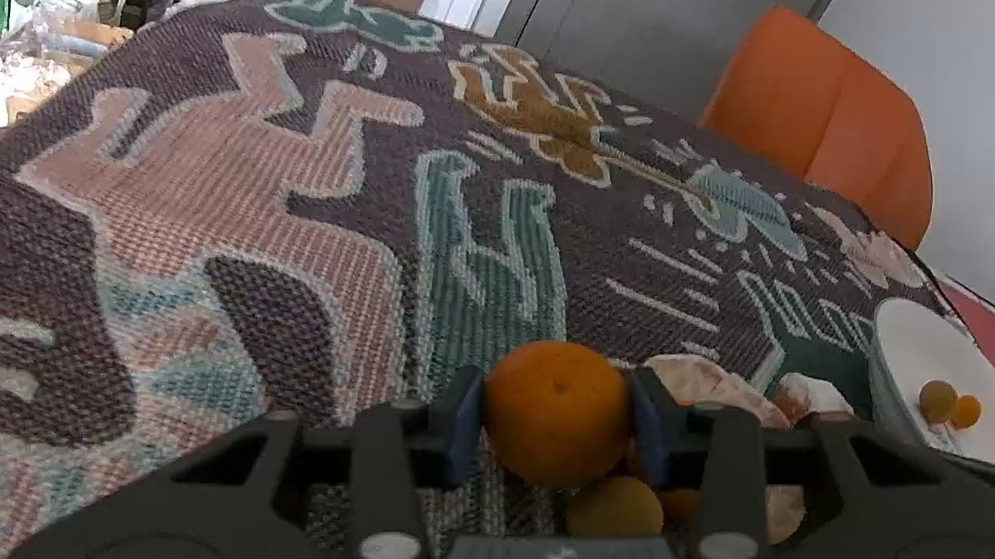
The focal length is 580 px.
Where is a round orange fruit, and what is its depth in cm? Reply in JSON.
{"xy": [556, 402], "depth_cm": 12.8}
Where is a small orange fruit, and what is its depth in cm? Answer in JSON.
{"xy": [965, 416], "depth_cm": 30.3}
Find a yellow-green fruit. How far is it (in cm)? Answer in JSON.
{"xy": [616, 507], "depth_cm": 14.8}
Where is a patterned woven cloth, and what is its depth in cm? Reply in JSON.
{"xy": [314, 203], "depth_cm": 21.4}
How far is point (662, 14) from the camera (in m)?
1.617
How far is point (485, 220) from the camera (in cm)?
25.7
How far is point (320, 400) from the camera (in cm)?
15.3
